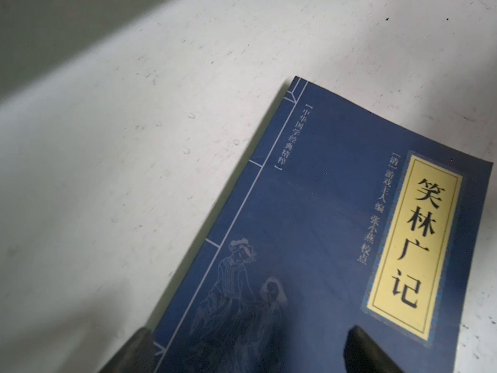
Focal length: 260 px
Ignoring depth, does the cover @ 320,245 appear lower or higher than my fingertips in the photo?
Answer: higher
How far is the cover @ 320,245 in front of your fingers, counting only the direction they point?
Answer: around 47 millimeters
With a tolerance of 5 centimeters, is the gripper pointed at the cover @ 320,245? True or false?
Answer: true
